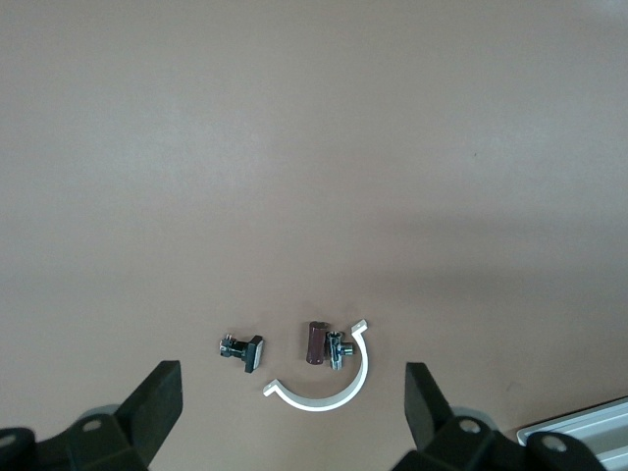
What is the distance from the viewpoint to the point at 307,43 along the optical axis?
54.3 cm

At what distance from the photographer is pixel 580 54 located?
546 mm

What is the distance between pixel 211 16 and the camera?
1.760 feet

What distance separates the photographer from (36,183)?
57.2cm

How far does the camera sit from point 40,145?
563 mm

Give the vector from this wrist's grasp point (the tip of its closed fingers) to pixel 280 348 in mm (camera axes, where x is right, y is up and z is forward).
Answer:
(-49, -114, 450)

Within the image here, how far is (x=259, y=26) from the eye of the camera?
539mm

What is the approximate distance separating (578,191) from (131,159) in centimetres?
67.9

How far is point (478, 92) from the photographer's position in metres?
0.553

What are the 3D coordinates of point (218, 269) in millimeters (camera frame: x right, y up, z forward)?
(-154, -46, 594)

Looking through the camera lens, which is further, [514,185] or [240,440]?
[240,440]

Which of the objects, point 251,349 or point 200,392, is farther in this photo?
point 200,392

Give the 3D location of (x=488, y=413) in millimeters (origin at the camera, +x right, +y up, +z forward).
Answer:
(287, -292, 633)

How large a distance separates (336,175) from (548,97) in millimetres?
331

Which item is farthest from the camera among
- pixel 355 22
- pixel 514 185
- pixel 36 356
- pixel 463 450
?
pixel 36 356

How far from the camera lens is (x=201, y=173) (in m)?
0.571

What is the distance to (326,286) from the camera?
598 mm

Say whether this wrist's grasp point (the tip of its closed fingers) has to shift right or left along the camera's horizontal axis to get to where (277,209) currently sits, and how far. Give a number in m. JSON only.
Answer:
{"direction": "left", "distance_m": 0.050}

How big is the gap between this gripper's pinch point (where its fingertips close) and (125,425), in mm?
71

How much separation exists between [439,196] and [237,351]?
1.287ft

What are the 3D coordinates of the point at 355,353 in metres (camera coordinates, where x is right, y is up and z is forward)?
(0.062, -0.184, 0.615)

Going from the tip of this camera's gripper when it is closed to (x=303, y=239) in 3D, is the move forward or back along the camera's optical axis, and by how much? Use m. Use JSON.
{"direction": "forward", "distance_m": 0.423}

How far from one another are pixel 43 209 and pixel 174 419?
0.580 meters

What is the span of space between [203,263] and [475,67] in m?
0.500

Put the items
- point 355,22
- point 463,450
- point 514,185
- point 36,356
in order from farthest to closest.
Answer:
point 36,356 → point 514,185 → point 355,22 → point 463,450

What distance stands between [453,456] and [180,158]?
56.0 cm

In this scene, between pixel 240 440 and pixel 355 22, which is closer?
pixel 355 22
